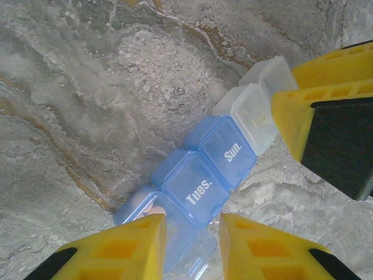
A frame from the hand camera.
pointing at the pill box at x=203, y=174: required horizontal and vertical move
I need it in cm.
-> Right 0.6 cm and up 0.1 cm
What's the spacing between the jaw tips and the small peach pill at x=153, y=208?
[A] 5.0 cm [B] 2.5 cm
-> B
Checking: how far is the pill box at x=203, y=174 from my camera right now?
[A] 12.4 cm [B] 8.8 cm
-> A
